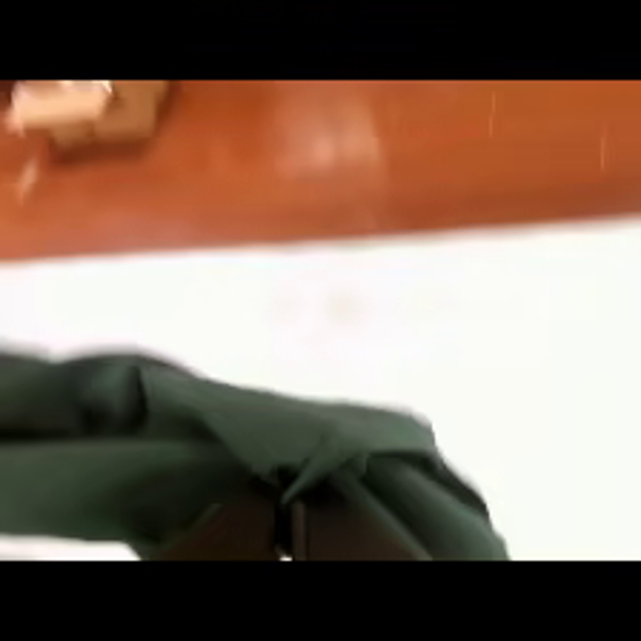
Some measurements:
From this vantage point, how far off is the point at [605, 356]? A rough figure will do.
Roughly 57 cm from the viewpoint.
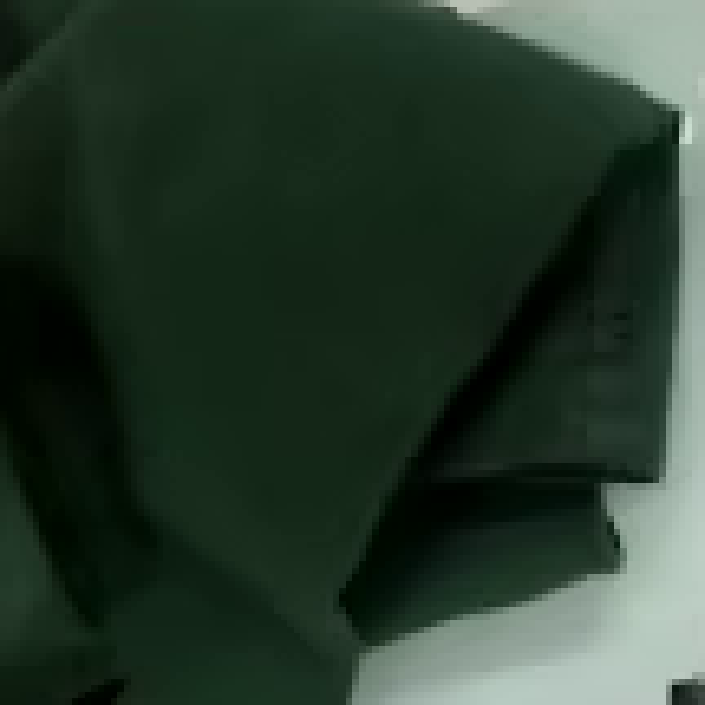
From this vantage point, how far off is the point at [623, 447]? A rough figure will do.
Roughly 19 cm from the viewpoint.
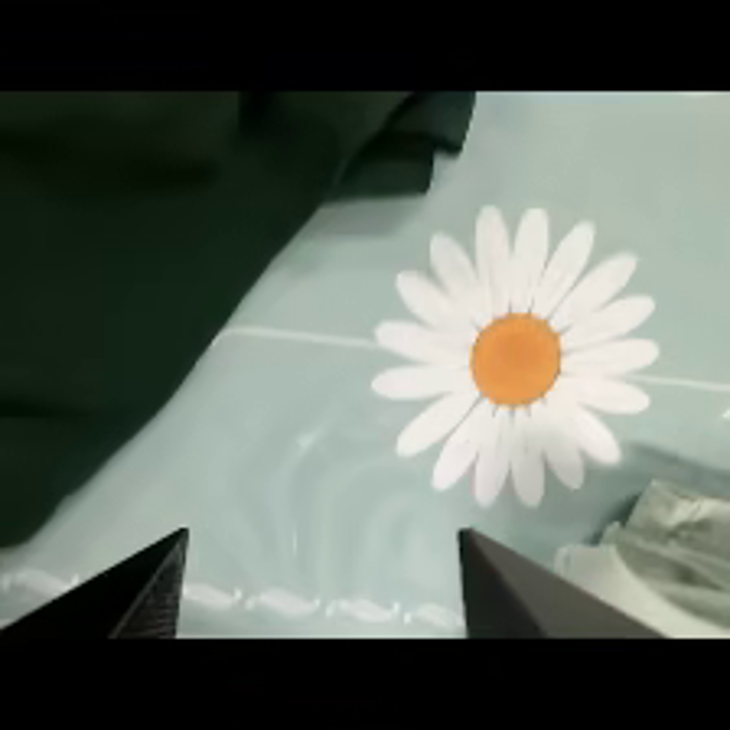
From this vantage point, how far off is the point at [672, 252]? A rough figure will do.
Roughly 31 cm from the viewpoint.
